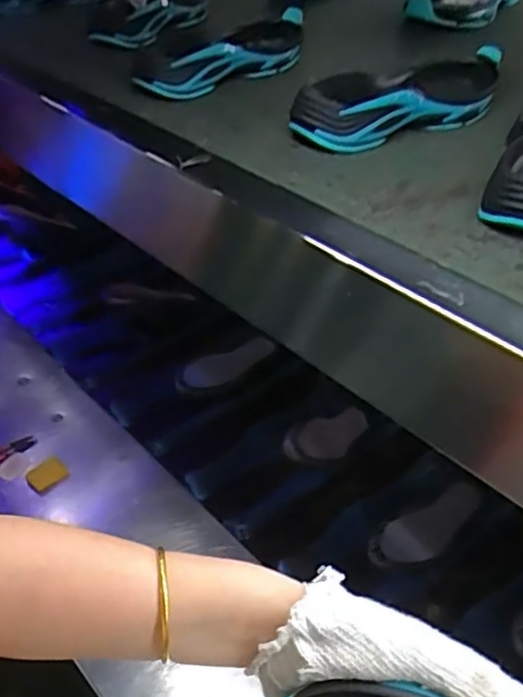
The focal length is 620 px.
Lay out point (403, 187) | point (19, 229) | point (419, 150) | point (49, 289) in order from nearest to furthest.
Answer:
point (403, 187) < point (419, 150) < point (49, 289) < point (19, 229)

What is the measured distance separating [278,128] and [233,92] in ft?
0.325

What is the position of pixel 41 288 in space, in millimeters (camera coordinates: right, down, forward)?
(-438, -109, 1218)

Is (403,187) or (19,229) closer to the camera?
(403,187)

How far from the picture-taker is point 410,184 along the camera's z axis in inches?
20.75

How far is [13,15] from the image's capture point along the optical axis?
95.0 centimetres

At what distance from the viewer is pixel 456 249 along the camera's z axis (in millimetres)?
454

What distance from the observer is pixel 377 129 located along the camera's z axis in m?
0.568

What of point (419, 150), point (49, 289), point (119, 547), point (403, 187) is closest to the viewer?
point (119, 547)

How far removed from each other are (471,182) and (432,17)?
0.376 m

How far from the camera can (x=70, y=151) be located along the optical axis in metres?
0.652

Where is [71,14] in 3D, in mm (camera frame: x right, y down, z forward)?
(-286, -470, 983)

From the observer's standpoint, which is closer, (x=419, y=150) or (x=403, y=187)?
(x=403, y=187)

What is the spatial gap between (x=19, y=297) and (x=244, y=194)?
32.97 inches

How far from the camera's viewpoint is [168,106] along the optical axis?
25.48 inches

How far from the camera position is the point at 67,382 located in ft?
3.172

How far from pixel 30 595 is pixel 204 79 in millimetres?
548

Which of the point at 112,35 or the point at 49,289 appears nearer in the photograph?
the point at 112,35

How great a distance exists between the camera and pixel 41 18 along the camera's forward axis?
3.186 feet

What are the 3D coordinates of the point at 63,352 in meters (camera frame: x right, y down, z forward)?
(-0.381, 0.013, 1.158)

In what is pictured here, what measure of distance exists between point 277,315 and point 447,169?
170 millimetres

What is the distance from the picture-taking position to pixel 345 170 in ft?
1.789

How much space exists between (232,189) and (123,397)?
0.524 m
